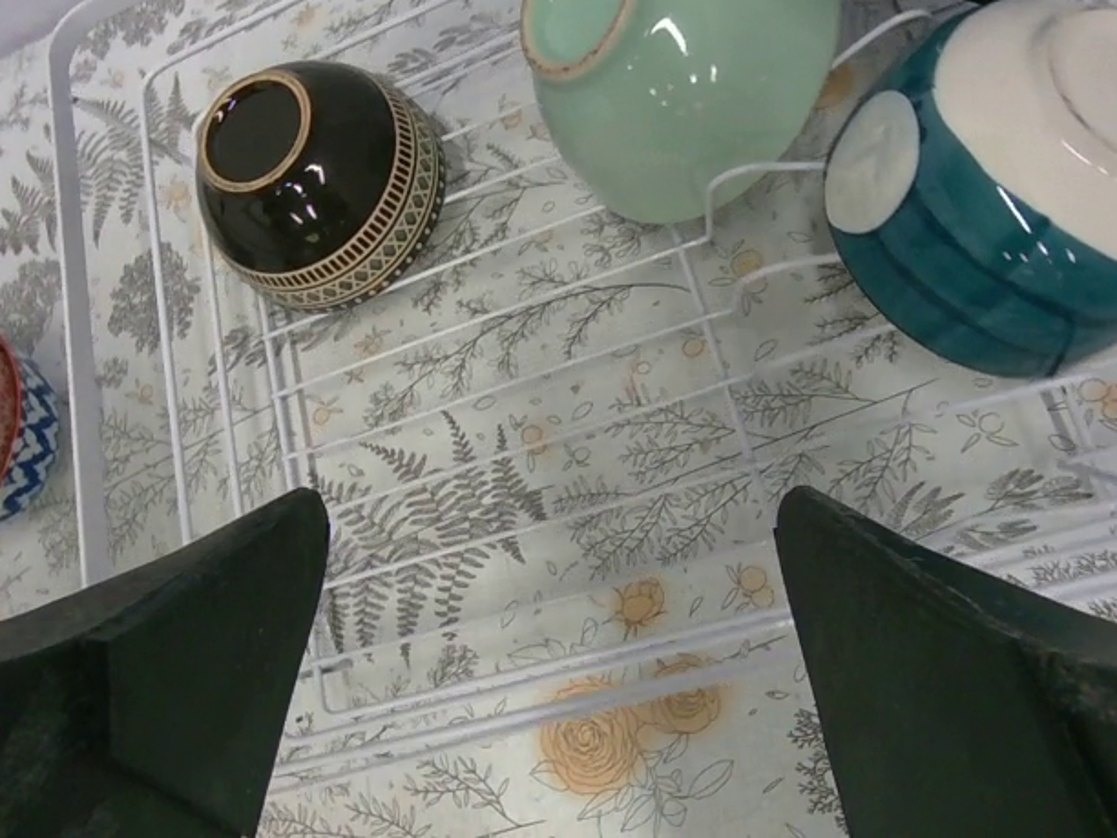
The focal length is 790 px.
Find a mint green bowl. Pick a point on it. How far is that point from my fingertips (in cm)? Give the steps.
Where the fingertips would meet: pixel (550, 506), depth ≈ 14.9 cm
Mint green bowl: pixel (678, 72), depth ≈ 25.4 cm
Forward = object depth - fingertip depth = 25.4 - 14.9 = 10.5 cm
Right of the fingertips ≈ 4.1 cm
Down from the fingertips ≈ -12.7 cm
Straight-line distance = √(forward² + right² + down²) = √(10.5² + 4.1² + (-12.7)²) = 17.0 cm
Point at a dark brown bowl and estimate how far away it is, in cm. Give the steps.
Pixel: (322, 181)
Edge pixels: (196, 185), (444, 185)
Size in pixels = 444 - 196 = 248 px
Real size ≈ 10.0 cm
Depth = focal length · real size / size in pixels = 790 · 10.0 / 248 = 31.9 cm
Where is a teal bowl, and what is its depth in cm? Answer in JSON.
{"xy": [1032, 181], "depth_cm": 20.2}
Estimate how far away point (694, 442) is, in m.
0.324
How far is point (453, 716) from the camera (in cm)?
32.7
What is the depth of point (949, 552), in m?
0.289
